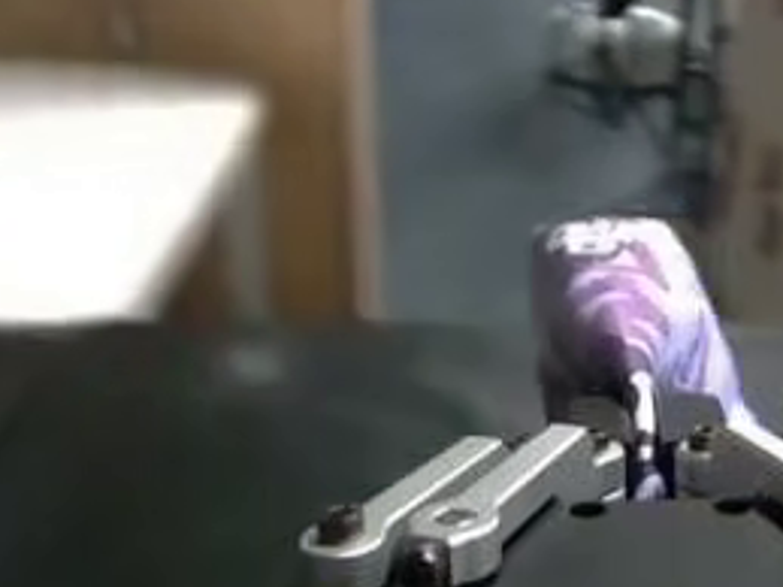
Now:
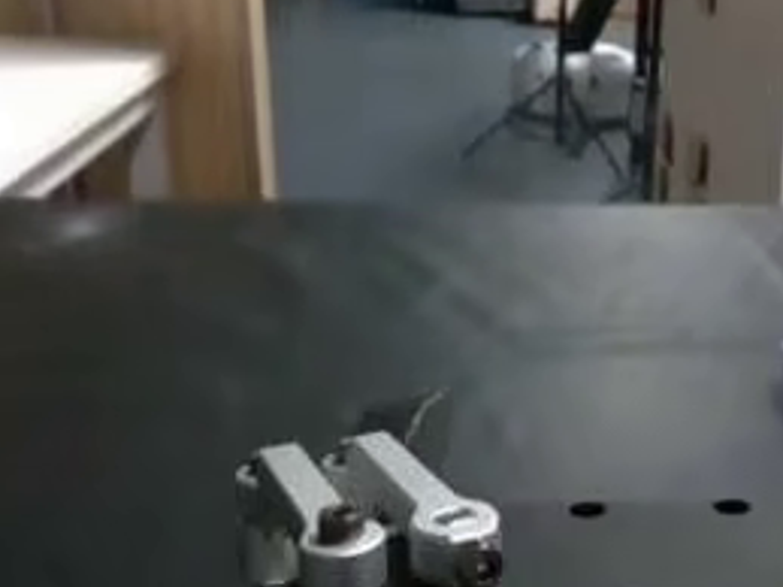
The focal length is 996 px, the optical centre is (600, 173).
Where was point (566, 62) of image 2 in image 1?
[607, 27]
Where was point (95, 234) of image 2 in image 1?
[271, 374]
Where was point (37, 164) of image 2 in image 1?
[169, 244]
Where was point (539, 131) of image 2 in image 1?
[577, 98]
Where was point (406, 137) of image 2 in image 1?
[445, 103]
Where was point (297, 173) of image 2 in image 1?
hidden
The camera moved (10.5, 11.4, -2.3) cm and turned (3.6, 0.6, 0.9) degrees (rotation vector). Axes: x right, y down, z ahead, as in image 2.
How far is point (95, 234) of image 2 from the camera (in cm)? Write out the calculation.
In image 1: (271, 374)
Lens distortion: small
Without the rotation = (271, 374) rotated by (-3.6, -0.6, -0.9) degrees = (258, 446)
Parallax in y = 446 - 234 = 212 px
Pixels from centre = 446 - 173 = 273 px
Depth = (focal length · move down - pixels from centre · move ahead) / parallax = (996 · 11.4 - 273 · (-2.3)) / 212 = (11354.4 - (-627.9)) / 212 = 11982.3 / 212 = 56.5 cm
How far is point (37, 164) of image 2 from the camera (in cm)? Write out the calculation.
In image 1: (169, 244)
Lens distortion: small
Without the rotation = (169, 244) rotated by (-3.6, -0.6, -0.9) degrees = (155, 315)
Parallax in y = 315 - 164 = 151 px
Pixels from centre = 315 - 173 = 142 px
Depth = (focal length · move down - pixels from centre · move ahead) / parallax = (996 · 11.4 - 142 · (-2.3)) / 151 = (11354.4 - (-326.6)) / 151 = 11681 / 151 = 77.4 cm
